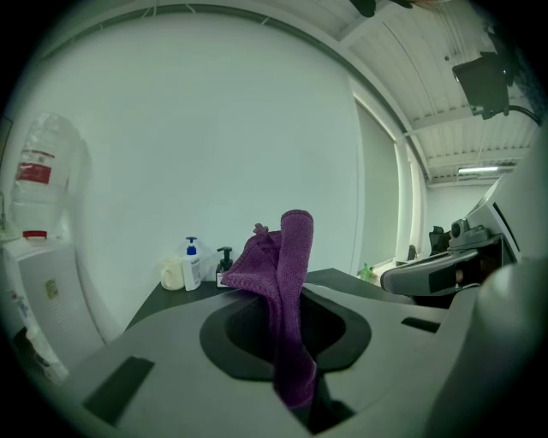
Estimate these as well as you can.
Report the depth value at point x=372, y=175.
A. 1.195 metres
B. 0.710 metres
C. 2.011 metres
A.
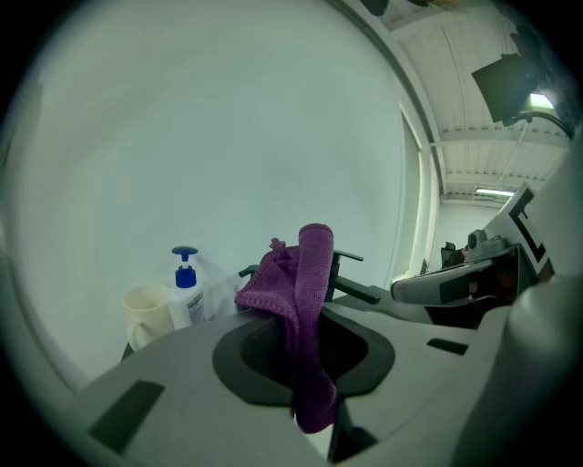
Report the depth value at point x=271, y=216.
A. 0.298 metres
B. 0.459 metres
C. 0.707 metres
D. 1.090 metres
A.
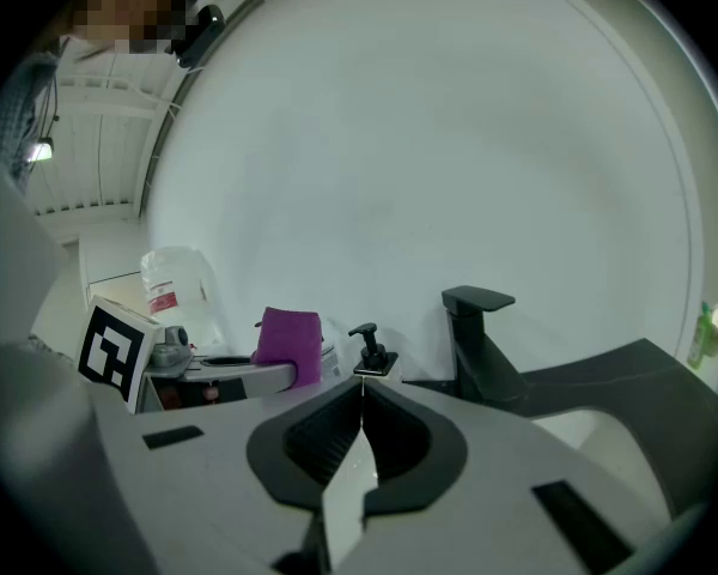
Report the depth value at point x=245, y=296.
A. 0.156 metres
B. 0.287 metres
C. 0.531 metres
C.
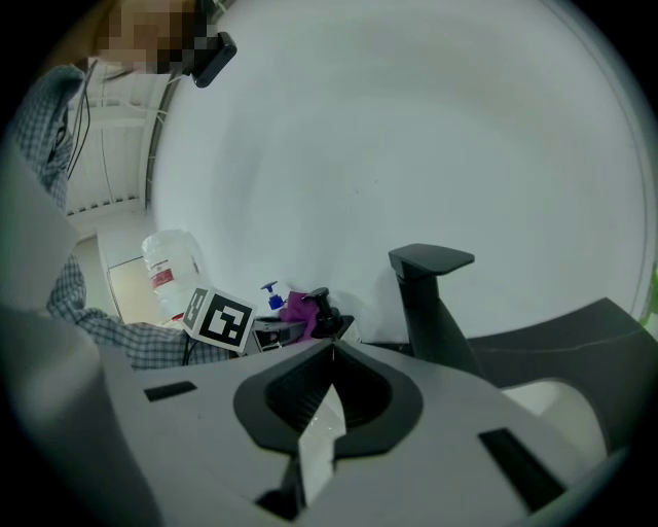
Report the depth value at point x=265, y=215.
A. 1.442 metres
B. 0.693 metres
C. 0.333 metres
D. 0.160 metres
C.
